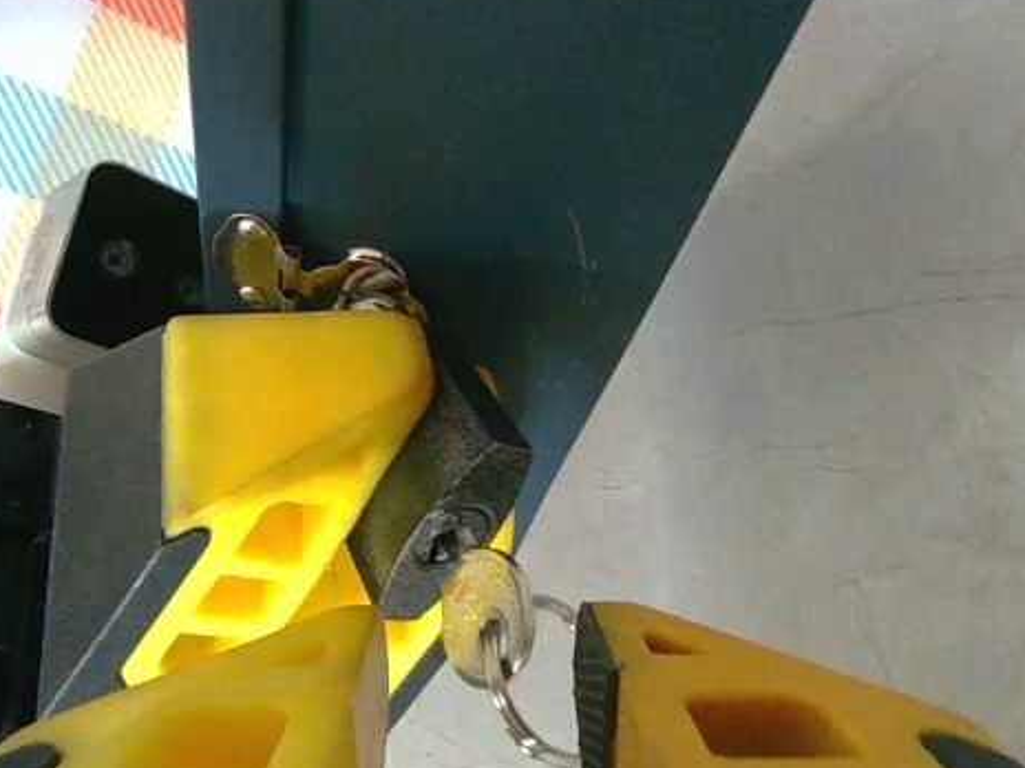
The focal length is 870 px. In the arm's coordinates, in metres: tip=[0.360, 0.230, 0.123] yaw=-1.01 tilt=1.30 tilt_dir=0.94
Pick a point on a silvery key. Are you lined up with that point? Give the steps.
Silvery key: pixel (484, 612)
Where the gripper would land if lowered vertically: (1005, 766)
Gap right in the picture ~ -0.012 m
Gap up in the picture ~ 0.010 m
Picture right, in the arm's axes = (cos(yaw), sin(yaw)) = (cos(-1.01), sin(-1.01)) = (0.532, -0.847)
Picture up, in the arm's axes = (-sin(yaw), cos(yaw)) = (0.847, 0.532)
Move = gap right * picture right + gap up * picture up = -0.012 * (0.532, -0.847) + 0.010 * (0.847, 0.532) = (0.002, 0.015) m
Target = tip + move = (0.360, 0.230) + (0.002, 0.015) = (0.362, 0.245) m
Distance to move = sqrt(0.002**2 + 0.015**2) = 0.015 m
Lined up (within 0.02 m)? 0.015 < 0.02, so yes
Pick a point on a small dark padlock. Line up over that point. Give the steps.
Small dark padlock: pixel (451, 495)
Where the gripper would land if lowered vertically: (1005, 766)
Gap right in the picture ~ -0.006 m
Gap up in the picture ~ 0.021 m
Picture right, in the arm's axes = (cos(yaw), sin(yaw)) = (cos(-1.01), sin(-1.01)) = (0.532, -0.847)
Picture up, in the arm's axes = (-sin(yaw), cos(yaw)) = (0.847, 0.532)
Move = gap right * picture right + gap up * picture up = -0.006 * (0.532, -0.847) + 0.021 * (0.847, 0.532) = (0.015, 0.016) m
Target = tip + move = (0.360, 0.230) + (0.015, 0.016) = (0.375, 0.246) m
Distance to move = sqrt(0.015**2 + 0.016**2) = 0.022 m
Already lined up (within 0.02 m)? 0.022 >= 0.02, so no
